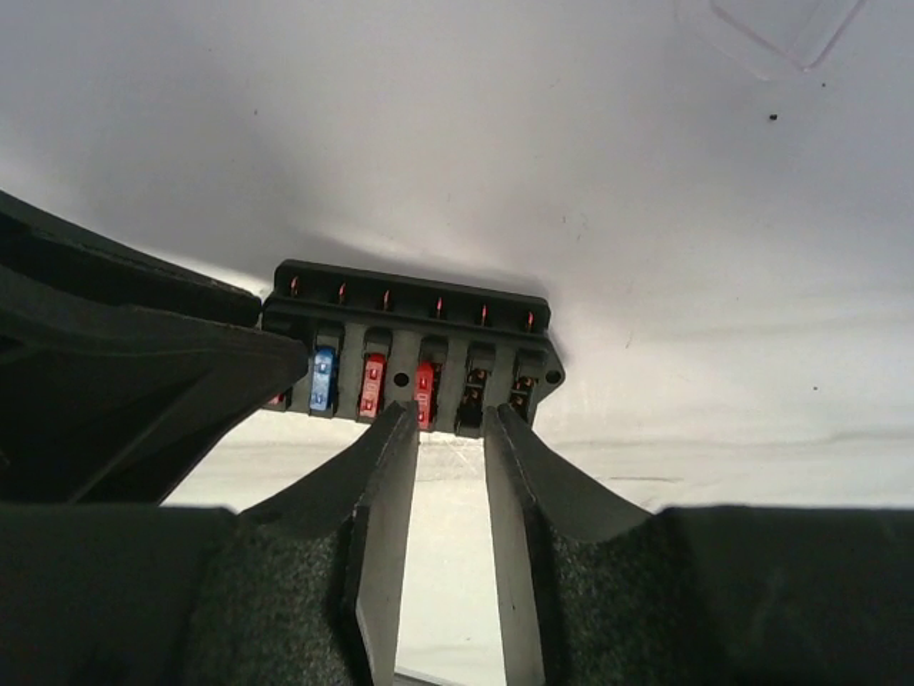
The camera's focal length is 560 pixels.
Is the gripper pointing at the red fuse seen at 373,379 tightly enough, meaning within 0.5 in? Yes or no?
No.

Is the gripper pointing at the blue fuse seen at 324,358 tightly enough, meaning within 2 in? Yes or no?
Yes.

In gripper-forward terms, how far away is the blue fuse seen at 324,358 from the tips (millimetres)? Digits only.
26

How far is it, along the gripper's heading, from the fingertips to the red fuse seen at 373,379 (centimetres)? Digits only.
2.3

